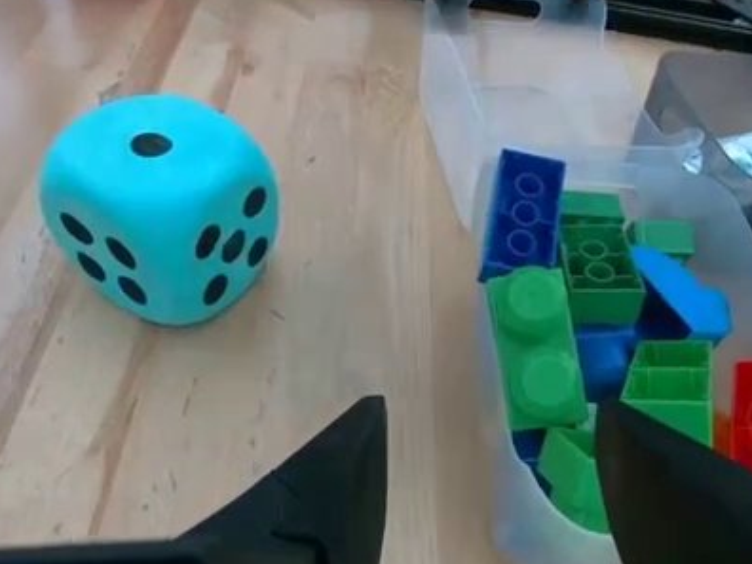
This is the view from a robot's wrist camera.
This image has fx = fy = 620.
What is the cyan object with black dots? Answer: A large die
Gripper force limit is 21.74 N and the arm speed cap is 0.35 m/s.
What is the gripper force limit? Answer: The gripper force limit is 21.74 N.
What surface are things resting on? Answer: A light wooden tabletop
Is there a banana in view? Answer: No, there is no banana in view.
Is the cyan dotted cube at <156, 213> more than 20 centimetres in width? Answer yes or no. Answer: No.
